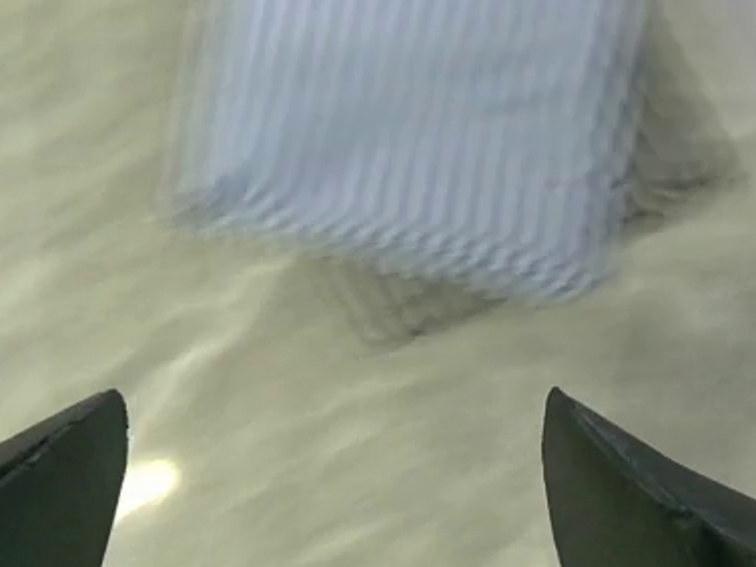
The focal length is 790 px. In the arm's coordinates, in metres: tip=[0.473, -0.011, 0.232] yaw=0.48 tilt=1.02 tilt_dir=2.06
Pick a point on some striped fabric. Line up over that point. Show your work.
Striped fabric: at (416, 105)
Spot straight below the gripper: (355, 422)
Gap right in the picture ≈ 0.029 m
Gap up in the picture ≈ 0.151 m
Picture right, in the arm's axes = (cos(yaw), sin(yaw)) = (cos(0.48), sin(0.48)) = (0.887, 0.462)
Picture up, in the arm's axes = (-sin(yaw), cos(yaw)) = (-0.462, 0.887)
Move = gap right * picture right + gap up * picture up = 0.029 * (0.887, 0.462) + 0.151 * (-0.462, 0.887) = (-0.044, 0.147) m
Goal = tip + move = (0.473, -0.011) + (-0.044, 0.147) = (0.429, 0.136) m
Length of the move = sqrt((-0.044)^2 + 0.147^2) = 0.153 m
Lined up before the move (within 0.02 m)? 0.153 >= 0.02, so no
